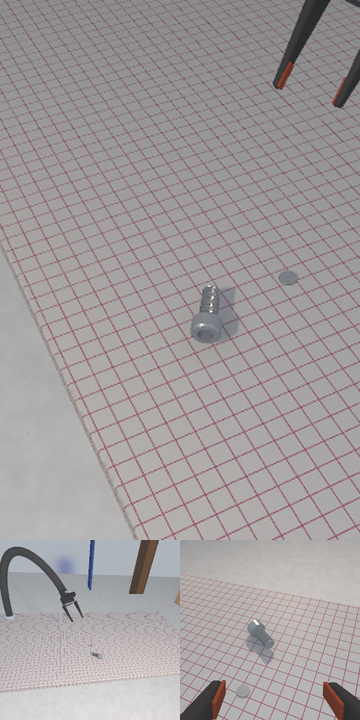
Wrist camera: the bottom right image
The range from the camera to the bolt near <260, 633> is 365 millimeters.
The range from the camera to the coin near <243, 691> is 312 millimeters.
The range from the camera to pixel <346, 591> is 1557 millimeters.
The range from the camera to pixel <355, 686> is 308 millimeters.
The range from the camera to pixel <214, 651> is 374 millimeters.
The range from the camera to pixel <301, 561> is 1929 millimeters.
